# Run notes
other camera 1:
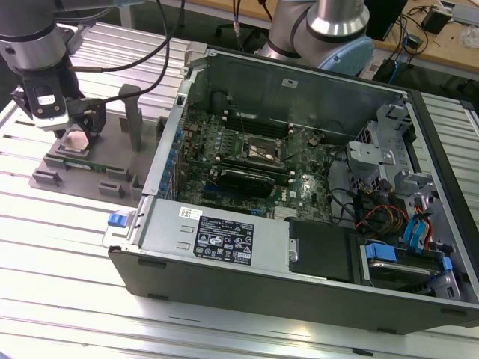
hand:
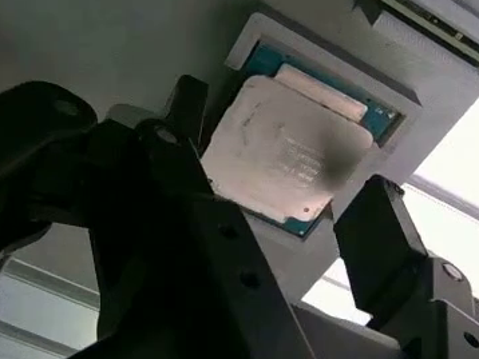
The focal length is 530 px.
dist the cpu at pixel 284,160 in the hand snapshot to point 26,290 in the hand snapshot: 135 millimeters
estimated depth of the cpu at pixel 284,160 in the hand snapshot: 162 millimeters
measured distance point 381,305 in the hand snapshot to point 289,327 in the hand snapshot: 54 millimeters
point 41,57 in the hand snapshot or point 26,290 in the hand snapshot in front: point 41,57 in the hand snapshot
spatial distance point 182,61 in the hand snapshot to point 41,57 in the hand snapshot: 44 millimeters
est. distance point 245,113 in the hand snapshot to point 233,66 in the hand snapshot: 14 millimeters
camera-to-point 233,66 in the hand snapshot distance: 149 millimeters
